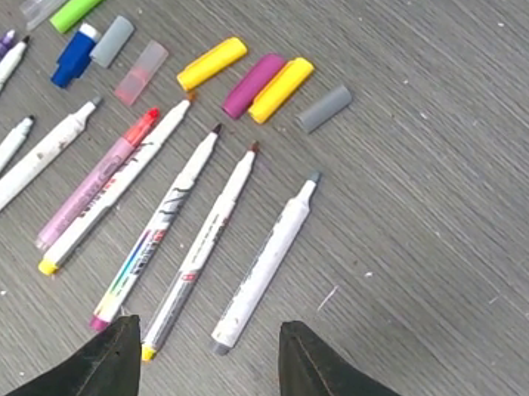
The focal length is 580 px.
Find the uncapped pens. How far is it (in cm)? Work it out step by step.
Position in the image: (268, 262)
Edge pixels: (217, 350), (319, 173)
Size in the image = sqrt((319 - 217)^2 + (350 - 173)^2) = 204 px
True size ≈ 11.0 cm
Distance from the camera = focal length * true size / size in the image = 580 * 11.0 / 204 = 31.3 cm
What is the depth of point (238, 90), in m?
0.324
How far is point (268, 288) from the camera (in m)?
0.316
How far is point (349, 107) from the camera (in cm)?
32.0
